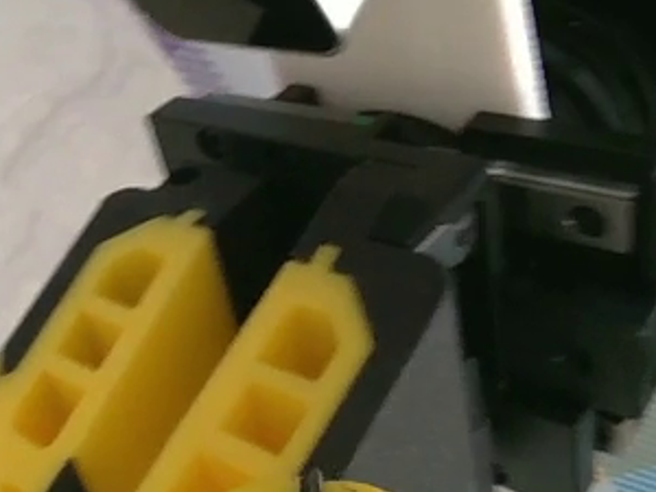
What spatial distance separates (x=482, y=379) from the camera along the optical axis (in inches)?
5.71

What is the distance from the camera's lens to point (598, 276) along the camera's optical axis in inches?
5.37

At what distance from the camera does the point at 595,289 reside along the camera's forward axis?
13.5 centimetres

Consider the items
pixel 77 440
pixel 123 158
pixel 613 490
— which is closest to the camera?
pixel 77 440

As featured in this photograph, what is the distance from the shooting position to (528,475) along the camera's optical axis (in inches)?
6.09

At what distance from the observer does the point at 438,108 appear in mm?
149

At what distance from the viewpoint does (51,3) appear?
0.550 metres

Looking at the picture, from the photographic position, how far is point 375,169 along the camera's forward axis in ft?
0.423

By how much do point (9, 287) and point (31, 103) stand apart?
4.84 inches

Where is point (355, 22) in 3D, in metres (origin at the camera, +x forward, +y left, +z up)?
(0.144, -0.005, 0.038)

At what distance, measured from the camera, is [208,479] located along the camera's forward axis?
0.367ft

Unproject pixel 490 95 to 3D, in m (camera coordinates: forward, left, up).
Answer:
(0.141, -0.027, 0.025)

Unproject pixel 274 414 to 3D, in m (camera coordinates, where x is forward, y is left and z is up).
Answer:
(0.114, 0.007, -0.022)

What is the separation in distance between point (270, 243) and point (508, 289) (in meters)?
0.040

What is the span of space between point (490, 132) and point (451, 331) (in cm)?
3.8

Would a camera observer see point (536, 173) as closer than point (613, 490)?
Yes

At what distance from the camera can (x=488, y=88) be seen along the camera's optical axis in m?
0.140

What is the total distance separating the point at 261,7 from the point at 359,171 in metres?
0.028

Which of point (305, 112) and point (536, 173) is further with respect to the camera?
point (305, 112)

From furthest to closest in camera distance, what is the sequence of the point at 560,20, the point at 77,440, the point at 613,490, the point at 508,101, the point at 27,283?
the point at 613,490 → the point at 27,283 → the point at 560,20 → the point at 508,101 → the point at 77,440

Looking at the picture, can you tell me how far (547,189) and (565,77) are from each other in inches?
1.99

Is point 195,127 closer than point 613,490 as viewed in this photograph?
Yes

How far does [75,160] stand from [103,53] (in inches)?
4.02
